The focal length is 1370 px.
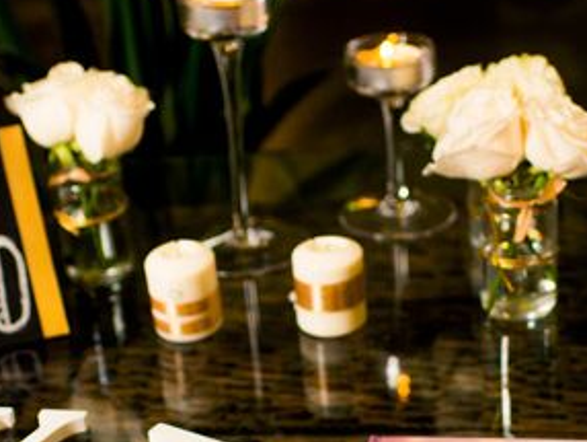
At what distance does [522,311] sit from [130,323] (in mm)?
358

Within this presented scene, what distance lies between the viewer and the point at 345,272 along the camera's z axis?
3.86ft

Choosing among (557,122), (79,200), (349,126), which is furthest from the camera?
(349,126)

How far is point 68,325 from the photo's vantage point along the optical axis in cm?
124

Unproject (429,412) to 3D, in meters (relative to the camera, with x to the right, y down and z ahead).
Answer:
(0.11, 0.15, 1.09)

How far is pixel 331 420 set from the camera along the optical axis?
109cm

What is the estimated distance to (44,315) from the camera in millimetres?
1213

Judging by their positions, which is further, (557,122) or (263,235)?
(263,235)

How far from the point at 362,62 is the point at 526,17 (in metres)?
2.42

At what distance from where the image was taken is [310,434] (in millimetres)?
1072

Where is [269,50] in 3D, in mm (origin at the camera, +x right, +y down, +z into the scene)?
(-59, -423, 3437)

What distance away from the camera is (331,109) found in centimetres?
315

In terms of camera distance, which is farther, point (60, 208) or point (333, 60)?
point (333, 60)

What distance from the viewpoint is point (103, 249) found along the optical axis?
131 centimetres

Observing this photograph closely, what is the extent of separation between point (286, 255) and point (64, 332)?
0.81 ft

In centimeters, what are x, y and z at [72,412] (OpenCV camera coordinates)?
(-18, 15, 110)

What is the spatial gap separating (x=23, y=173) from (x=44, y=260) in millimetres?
81

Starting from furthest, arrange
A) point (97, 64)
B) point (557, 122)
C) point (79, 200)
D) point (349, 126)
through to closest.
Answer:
1. point (349, 126)
2. point (97, 64)
3. point (79, 200)
4. point (557, 122)

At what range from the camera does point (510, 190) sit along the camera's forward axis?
113 cm

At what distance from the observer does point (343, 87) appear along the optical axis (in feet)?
10.8

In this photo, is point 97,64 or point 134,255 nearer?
point 134,255

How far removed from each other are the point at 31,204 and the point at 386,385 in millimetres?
360

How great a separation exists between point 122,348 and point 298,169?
368 millimetres
